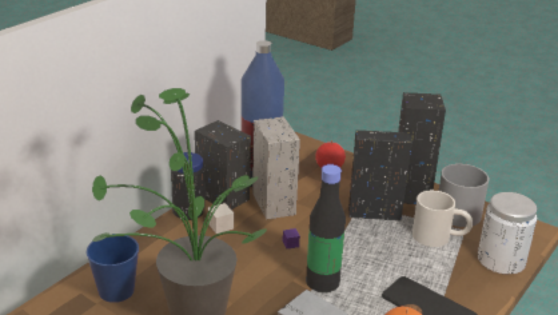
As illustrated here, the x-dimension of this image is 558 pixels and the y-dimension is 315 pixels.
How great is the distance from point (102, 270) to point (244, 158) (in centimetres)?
39.4

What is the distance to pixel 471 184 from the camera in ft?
5.02

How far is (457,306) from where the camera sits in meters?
1.27

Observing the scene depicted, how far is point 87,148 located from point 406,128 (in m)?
0.61

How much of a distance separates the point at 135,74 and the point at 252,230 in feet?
1.25

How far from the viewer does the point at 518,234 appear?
4.319ft

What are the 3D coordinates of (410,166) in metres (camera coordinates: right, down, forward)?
(0.261, 0.017, 1.506)

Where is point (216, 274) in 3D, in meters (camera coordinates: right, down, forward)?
(-0.096, 0.181, 1.154)

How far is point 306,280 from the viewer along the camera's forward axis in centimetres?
132.0

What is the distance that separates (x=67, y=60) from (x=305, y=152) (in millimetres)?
636

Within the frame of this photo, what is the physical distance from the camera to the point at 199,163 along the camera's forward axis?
1.42 m

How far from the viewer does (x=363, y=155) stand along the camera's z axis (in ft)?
4.68

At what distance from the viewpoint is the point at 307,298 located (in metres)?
1.25

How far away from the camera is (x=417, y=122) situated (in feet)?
4.78

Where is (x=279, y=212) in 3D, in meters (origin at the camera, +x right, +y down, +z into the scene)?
(0.001, 0.110, 1.487)

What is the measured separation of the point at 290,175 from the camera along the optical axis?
1449 mm
